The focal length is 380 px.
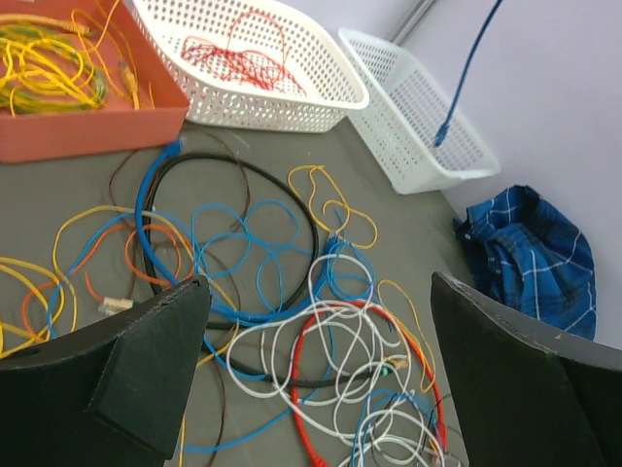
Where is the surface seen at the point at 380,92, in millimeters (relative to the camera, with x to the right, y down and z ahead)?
(106, -231, 621)

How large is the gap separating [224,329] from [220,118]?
275 mm

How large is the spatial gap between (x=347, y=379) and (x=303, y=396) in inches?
2.09

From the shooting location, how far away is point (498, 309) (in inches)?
4.04

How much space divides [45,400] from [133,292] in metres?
0.295

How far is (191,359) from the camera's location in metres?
0.129

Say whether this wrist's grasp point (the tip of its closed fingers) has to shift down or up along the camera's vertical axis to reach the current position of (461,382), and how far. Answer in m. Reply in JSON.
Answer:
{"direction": "down", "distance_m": 0.027}

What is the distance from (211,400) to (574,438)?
30.5 cm

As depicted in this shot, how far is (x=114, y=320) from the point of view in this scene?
9.7cm

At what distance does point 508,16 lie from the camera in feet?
2.312

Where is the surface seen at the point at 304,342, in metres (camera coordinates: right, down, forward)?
(-0.012, 0.115, 0.400)

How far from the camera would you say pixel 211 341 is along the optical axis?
1.140ft

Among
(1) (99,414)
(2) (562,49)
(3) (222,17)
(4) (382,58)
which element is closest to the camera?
(1) (99,414)

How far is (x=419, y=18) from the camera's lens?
2.664 ft

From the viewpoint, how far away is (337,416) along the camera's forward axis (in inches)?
14.72

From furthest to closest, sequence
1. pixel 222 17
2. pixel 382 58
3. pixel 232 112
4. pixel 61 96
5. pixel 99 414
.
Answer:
pixel 382 58 > pixel 222 17 > pixel 232 112 > pixel 61 96 > pixel 99 414

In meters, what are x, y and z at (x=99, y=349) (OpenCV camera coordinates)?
(-0.045, 0.024, 0.078)

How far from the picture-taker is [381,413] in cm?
39.6

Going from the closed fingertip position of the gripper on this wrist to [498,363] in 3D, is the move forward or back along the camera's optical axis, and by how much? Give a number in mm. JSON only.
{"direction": "back", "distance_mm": 57}

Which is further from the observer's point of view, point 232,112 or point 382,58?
point 382,58

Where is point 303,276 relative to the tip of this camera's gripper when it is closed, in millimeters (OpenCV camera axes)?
(-16, 31, 302)

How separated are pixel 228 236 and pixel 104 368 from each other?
0.349 metres

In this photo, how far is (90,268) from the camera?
12.75 inches

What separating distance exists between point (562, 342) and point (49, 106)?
17.63 inches

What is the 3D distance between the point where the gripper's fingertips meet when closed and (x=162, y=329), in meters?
0.062

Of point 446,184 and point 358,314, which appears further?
point 446,184

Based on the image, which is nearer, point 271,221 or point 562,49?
point 271,221
